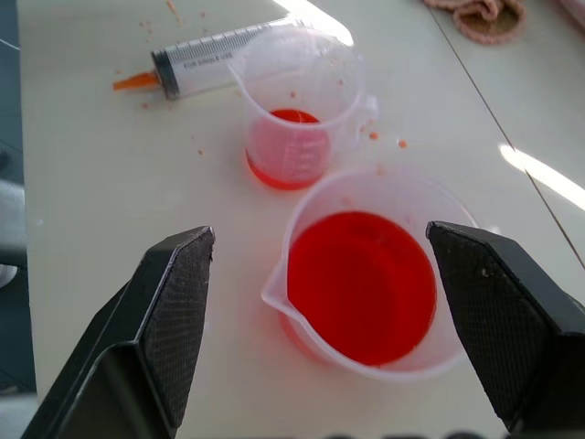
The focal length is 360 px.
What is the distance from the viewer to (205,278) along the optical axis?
93mm

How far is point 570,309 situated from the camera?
60 mm

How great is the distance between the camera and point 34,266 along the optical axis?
23.4cm

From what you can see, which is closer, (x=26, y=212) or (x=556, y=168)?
(x=26, y=212)

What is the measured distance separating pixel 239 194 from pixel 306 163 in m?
0.06

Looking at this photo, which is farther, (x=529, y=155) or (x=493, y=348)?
(x=529, y=155)

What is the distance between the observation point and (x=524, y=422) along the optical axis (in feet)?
0.21

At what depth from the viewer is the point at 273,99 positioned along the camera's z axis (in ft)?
0.84

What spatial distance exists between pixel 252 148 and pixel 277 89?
1.79 inches

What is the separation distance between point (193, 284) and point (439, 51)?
1.209 ft

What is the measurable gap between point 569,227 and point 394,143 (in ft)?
0.52

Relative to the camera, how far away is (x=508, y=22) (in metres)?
0.38

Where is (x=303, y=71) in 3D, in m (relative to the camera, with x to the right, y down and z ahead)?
(0.010, -0.101, 0.247)

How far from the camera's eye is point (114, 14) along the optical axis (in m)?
0.32

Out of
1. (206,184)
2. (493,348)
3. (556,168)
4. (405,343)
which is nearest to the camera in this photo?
(493,348)

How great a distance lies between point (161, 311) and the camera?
64 millimetres

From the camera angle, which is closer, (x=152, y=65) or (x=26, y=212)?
(x=26, y=212)

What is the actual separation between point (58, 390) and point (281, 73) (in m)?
0.23

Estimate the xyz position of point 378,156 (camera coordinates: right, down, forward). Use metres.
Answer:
(0.074, -0.051, 0.299)

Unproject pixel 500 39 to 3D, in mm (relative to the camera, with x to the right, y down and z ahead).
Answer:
(217, -183, 367)

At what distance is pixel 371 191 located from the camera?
0.618 ft

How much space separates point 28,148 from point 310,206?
0.748 feet

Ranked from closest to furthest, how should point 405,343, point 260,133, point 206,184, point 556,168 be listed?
point 405,343, point 260,133, point 206,184, point 556,168
